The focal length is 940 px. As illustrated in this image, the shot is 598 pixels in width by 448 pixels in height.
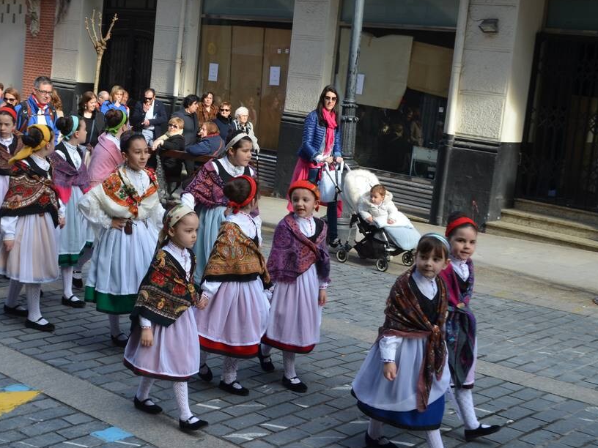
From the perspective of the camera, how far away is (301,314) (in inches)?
269

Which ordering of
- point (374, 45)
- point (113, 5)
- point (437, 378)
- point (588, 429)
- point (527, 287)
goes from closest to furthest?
point (437, 378)
point (588, 429)
point (527, 287)
point (374, 45)
point (113, 5)

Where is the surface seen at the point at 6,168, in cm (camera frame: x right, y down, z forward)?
(-290, -56, 921)

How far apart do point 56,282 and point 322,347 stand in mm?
3289

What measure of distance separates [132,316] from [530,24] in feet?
33.0

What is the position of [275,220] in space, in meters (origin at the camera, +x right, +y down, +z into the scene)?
(-0.36, -0.05, 14.85)

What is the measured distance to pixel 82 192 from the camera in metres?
9.22

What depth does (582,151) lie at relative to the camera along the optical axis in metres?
14.2

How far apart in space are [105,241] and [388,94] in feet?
31.7

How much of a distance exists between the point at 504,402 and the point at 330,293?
332cm

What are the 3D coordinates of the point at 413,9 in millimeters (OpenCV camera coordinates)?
(1879, -3525, 15666)

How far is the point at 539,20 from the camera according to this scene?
14.4 meters

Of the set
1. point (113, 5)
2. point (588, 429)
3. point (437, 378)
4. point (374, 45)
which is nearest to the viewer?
point (437, 378)

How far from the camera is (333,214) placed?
40.9ft

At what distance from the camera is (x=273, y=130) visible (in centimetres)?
1807

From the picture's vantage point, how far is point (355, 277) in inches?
440

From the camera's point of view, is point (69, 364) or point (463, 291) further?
point (69, 364)

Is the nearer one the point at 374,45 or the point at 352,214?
the point at 352,214

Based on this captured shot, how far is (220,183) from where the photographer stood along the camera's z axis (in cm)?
820

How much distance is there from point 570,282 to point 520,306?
1545 mm

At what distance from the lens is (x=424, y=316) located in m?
5.62

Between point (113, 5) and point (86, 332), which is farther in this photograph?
point (113, 5)

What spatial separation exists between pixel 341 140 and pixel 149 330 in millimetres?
8040
